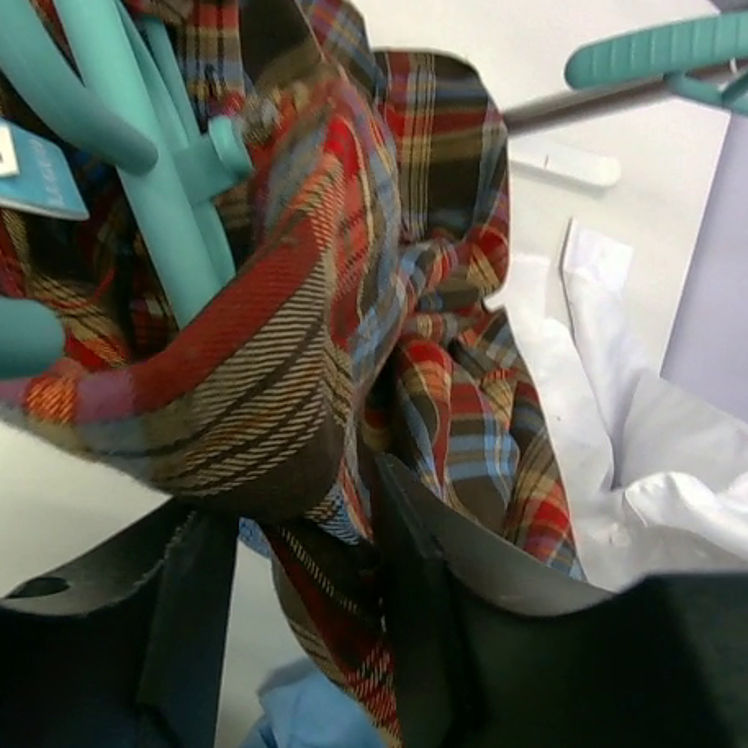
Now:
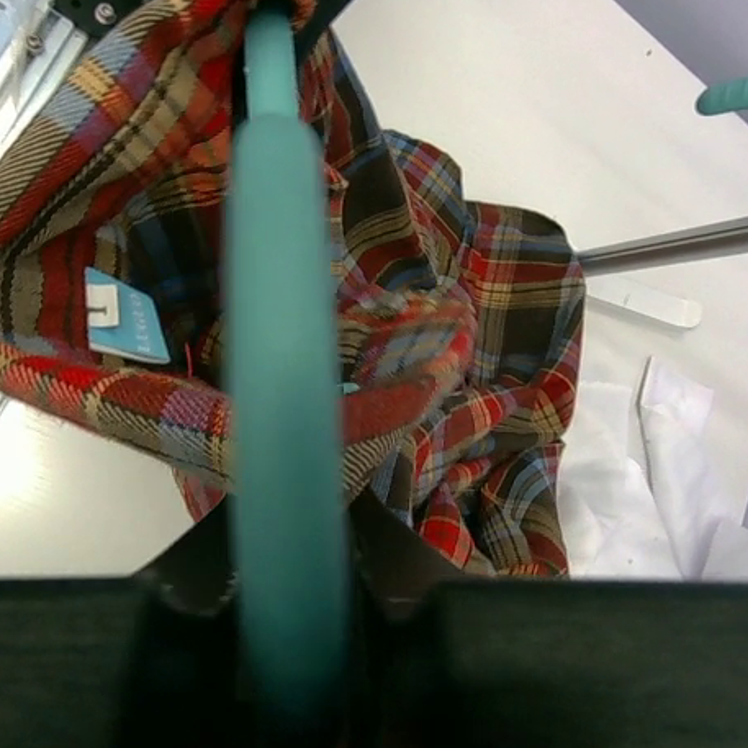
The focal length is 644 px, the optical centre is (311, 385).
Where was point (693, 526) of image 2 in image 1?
[615, 381]
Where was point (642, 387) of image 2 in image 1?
[564, 250]
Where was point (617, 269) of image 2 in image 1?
[537, 129]
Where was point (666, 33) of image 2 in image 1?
out of view
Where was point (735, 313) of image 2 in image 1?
[654, 168]
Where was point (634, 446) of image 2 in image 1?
[558, 309]
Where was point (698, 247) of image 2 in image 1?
[610, 99]
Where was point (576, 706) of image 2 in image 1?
on the gripper
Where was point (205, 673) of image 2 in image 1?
on the gripper
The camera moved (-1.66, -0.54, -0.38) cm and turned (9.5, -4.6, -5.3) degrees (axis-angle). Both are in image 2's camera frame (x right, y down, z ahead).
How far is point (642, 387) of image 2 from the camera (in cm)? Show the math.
Same point in image 1: (564, 250)
Lens distortion: small
Corrected for the turn = (564, 250) rotated by (-9.5, 4.6, 5.3) degrees = (627, 382)
Parallax in x = 627 - 642 = -15 px
Pixels from centre = 627 - 311 = 316 px
Depth = (focal length · move right - pixels from centre · move ahead) / parallax = (644 · (-1.66) - 316 · (-0.38)) / (-15) = (-1069.04 - (-120.08)) / (-15) = -948.96 / (-15) = 63.3 cm
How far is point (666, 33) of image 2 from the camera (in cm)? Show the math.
Same point in image 1: out of view, so can't triangulate
Depth by eye ≈ 70.3 cm
